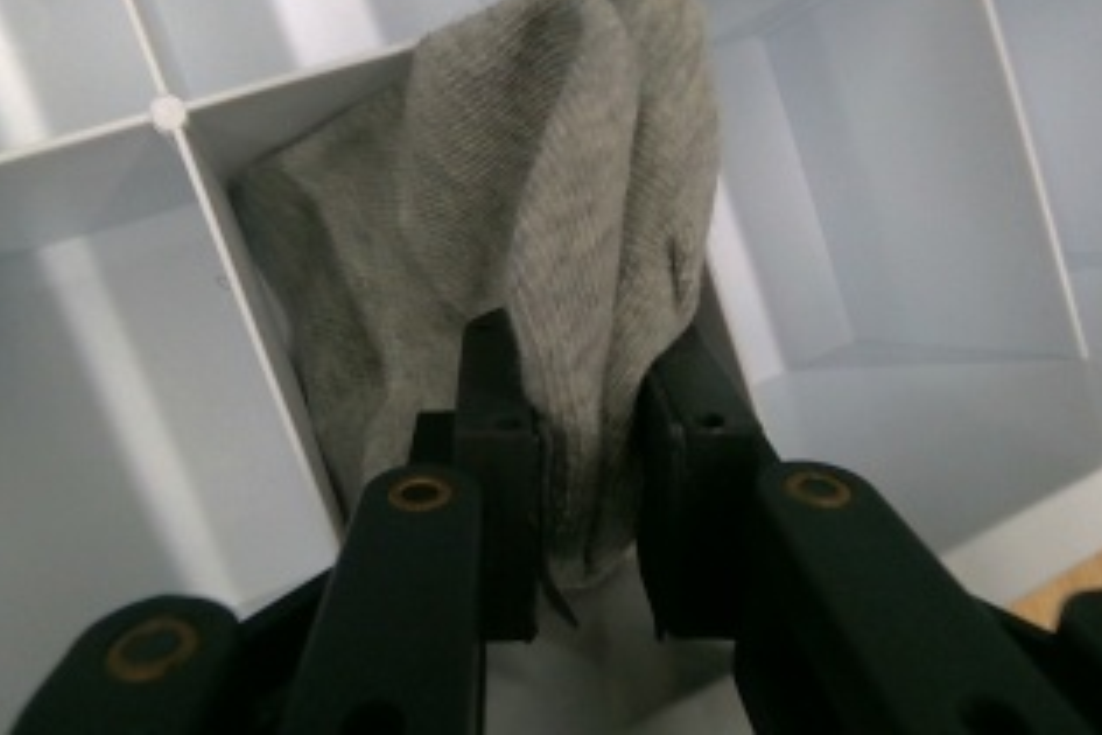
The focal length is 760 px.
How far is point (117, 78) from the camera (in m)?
0.133
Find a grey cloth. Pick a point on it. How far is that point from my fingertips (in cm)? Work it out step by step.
Where the fingertips would meet: at (573, 359), depth ≈ 11.2 cm
Grey cloth: at (418, 187), depth ≈ 8.6 cm
Ahead = object depth - fingertip depth = 8.6 - 11.2 = -2.6 cm
Right of the fingertips ≈ -2.0 cm
Down from the fingertips ≈ -2.1 cm
Distance = √(ahead² + right² + down²) = √((-2.6)² + (-2.0)² + (-2.1)²) = 3.9 cm
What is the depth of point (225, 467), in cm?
13.8
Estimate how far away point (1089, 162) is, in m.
0.166
